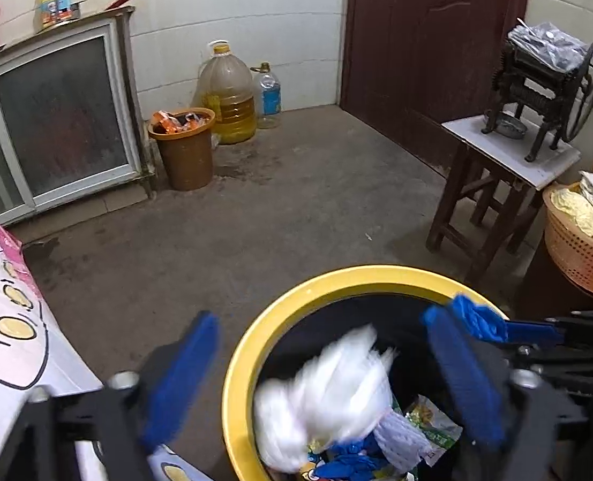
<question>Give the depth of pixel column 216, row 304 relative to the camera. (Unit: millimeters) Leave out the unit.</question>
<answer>880</answer>
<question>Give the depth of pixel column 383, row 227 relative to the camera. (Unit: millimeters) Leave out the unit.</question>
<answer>1108</answer>
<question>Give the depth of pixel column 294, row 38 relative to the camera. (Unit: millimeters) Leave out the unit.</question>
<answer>1569</answer>
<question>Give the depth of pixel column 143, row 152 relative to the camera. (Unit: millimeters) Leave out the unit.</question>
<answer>1087</answer>
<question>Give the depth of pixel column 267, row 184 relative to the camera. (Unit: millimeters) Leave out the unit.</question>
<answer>1295</answer>
